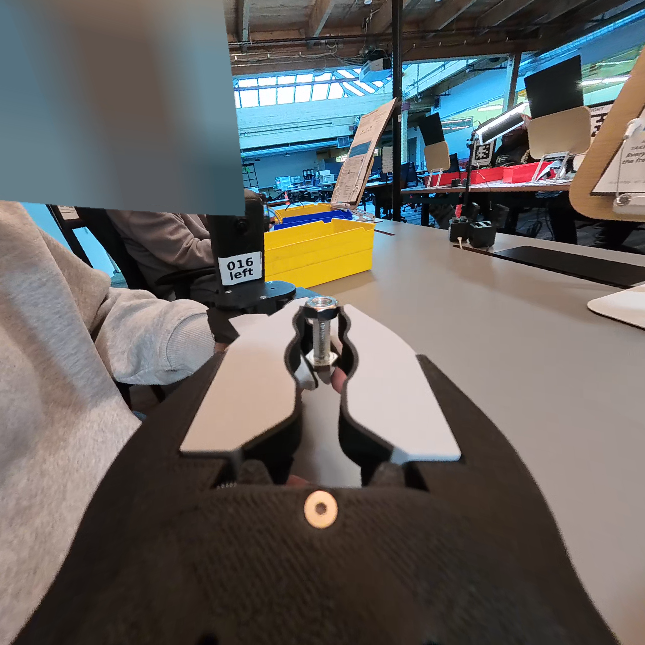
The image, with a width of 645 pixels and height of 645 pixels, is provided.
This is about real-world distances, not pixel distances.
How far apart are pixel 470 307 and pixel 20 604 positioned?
1.656 ft

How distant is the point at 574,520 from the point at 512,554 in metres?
0.19

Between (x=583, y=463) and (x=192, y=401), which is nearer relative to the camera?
(x=192, y=401)

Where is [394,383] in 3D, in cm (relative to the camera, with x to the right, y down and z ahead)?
(2.2, 1.9, 8.4)

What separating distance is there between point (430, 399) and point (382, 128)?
138.1 centimetres

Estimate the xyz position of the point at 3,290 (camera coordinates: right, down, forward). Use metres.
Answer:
(-0.252, -0.026, 0.213)

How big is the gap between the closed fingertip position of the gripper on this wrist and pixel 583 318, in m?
0.40

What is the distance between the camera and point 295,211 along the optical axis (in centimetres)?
145.1

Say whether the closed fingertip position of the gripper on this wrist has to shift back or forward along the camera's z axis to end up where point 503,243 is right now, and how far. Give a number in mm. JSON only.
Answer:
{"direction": "forward", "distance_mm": 544}

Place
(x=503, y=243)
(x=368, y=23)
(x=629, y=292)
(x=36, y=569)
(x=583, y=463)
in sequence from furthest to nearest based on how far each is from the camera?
(x=368, y=23), (x=503, y=243), (x=629, y=292), (x=583, y=463), (x=36, y=569)

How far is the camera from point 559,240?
190.9 cm

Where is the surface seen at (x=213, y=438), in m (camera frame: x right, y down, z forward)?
(-0.027, 0.029, 0.067)

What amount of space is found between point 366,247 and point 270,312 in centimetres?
43.0

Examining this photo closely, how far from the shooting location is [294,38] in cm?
459.9

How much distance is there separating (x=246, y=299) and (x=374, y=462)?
0.18 meters

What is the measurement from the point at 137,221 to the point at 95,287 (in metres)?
0.72

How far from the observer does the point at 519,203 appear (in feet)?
6.01

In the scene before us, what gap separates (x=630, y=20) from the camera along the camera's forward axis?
15.862ft

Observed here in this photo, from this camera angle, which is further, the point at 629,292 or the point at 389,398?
the point at 629,292

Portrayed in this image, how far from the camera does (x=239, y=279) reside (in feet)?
0.85

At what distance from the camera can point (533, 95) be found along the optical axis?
1.54m

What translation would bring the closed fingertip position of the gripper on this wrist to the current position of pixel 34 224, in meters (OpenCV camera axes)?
(-0.262, -0.082, 0.101)

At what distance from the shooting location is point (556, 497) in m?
0.18

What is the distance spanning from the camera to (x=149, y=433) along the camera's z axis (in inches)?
2.66

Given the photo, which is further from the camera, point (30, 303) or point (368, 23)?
point (368, 23)

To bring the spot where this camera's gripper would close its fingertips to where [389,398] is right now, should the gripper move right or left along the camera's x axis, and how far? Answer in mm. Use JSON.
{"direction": "right", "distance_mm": 20}

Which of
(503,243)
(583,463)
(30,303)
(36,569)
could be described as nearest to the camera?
(36,569)
